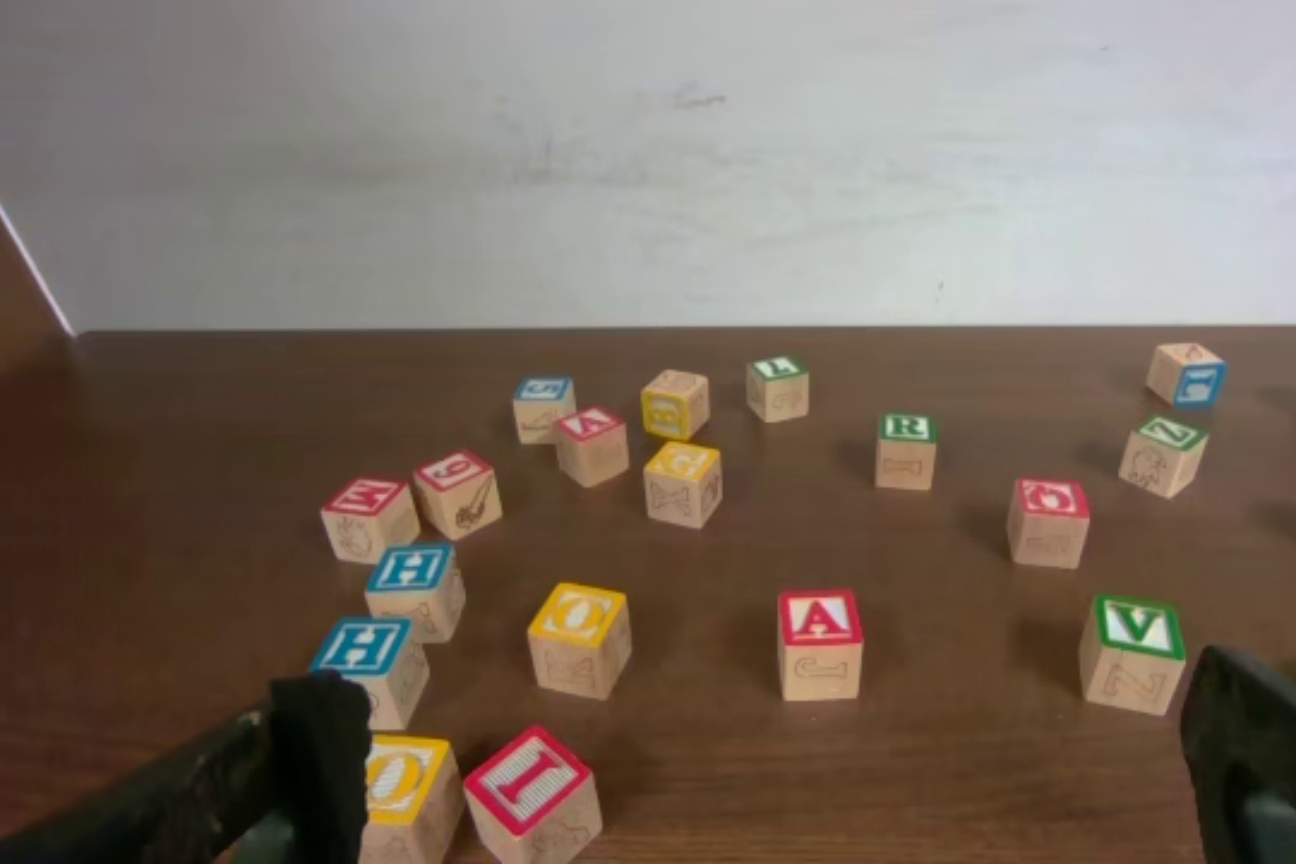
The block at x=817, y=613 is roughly 0.03 m across.
